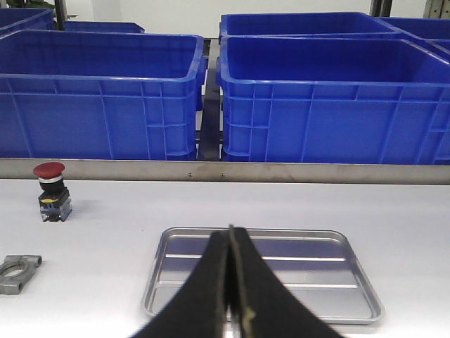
What is the vertical displacement of the tray at (351, 272) from the gripper axis in the gripper's frame?
Answer:
down 185 mm
Determine whether the tray at (351, 272) is positioned to the right of the gripper in the frame. Reply YES or NO.
Answer:
YES
How far is the tray at (351, 272) beyond where the jaws currently end, along the gripper axis?
Answer:
228 mm
